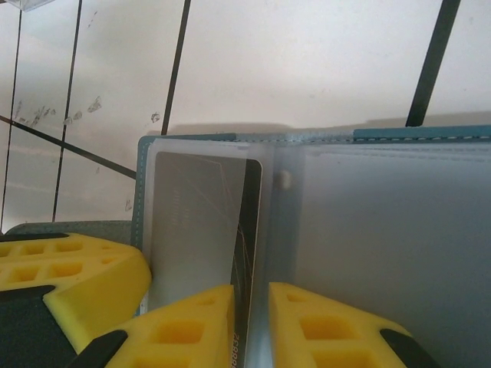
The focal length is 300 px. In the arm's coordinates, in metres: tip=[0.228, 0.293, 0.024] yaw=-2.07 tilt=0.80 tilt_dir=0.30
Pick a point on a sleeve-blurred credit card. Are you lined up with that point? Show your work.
Sleeve-blurred credit card: at (196, 222)
Going straight down, the gripper lands at: (253, 298)
Offset right in the picture ~ -0.024 m
Offset up in the picture ~ 0.023 m
Picture right, in the arm's axes = (cos(yaw), sin(yaw)) = (cos(-2.07), sin(-2.07)) = (-0.479, -0.878)
Picture up, in the arm's axes = (-sin(yaw), cos(yaw)) = (0.878, -0.479)
Move = offset right * picture right + offset up * picture up = -0.024 * (-0.479, -0.878) + 0.023 * (0.878, -0.479) = (0.032, 0.010) m
New position = tip + move = (0.228, 0.293) + (0.032, 0.010) = (0.260, 0.303) m
Distance to move = sqrt(0.032**2 + 0.010**2) = 0.034 m
Lined up (within 0.02 m)? 0.034 >= 0.02, so no
